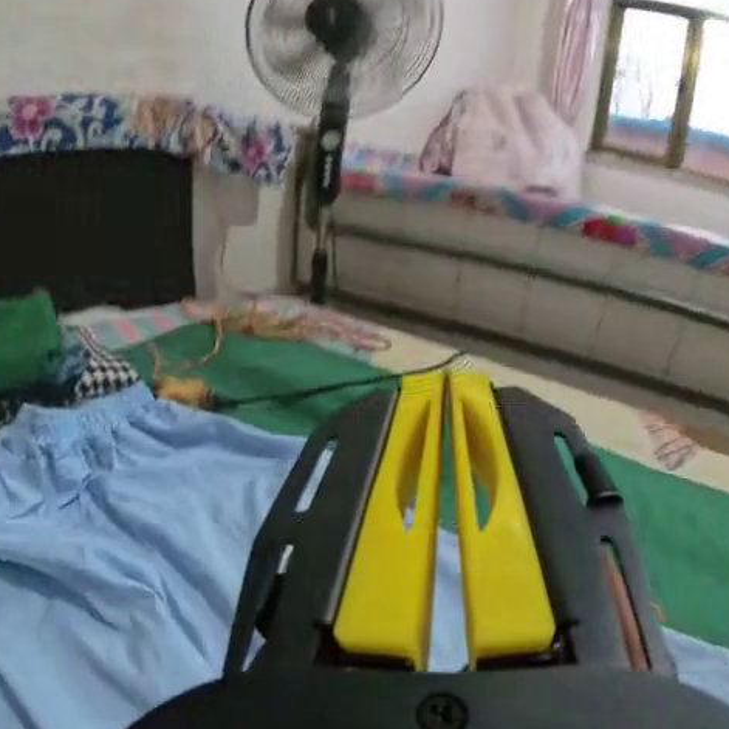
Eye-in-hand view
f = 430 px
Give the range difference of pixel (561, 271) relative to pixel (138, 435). 73 cm
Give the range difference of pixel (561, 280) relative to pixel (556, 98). -120 cm
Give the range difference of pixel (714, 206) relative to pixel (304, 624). 230 cm
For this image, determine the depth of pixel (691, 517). 53 cm
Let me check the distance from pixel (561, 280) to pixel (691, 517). 102 cm
